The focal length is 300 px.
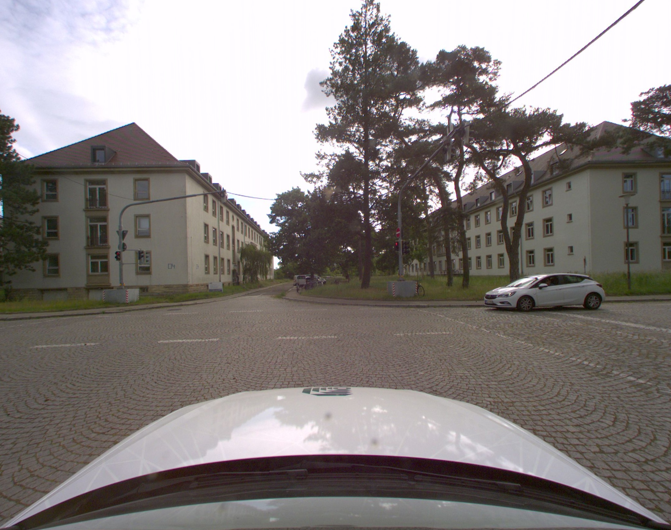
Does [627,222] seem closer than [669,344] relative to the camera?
No

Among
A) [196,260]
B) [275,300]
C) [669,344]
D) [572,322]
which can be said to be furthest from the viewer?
[196,260]

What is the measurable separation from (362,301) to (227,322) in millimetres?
9007

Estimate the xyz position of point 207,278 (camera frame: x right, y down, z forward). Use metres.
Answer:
(-14.56, 1.50, 32.85)

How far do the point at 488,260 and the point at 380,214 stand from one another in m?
34.7

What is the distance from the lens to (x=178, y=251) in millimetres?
27487

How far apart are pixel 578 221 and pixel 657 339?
32.4 meters

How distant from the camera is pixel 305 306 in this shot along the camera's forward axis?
15.6 m

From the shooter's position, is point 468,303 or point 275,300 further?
point 275,300

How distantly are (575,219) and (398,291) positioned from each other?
27581 millimetres

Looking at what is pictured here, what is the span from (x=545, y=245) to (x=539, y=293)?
30.9 metres

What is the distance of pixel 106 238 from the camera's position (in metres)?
30.0

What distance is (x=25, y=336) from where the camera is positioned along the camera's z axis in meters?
8.23

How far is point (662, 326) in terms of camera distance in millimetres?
8288

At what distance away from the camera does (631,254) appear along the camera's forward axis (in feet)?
104

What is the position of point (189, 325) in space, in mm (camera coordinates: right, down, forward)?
(-4878, 1997, 9595)

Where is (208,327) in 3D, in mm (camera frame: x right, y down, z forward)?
(-3975, 1933, 9018)

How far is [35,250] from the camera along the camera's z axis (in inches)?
958

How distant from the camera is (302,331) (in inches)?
327

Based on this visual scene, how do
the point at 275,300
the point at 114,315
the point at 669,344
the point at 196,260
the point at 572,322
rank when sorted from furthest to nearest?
the point at 196,260, the point at 275,300, the point at 114,315, the point at 572,322, the point at 669,344

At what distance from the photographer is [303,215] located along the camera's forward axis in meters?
34.4

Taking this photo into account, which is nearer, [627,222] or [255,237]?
[627,222]

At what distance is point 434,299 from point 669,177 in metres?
34.3
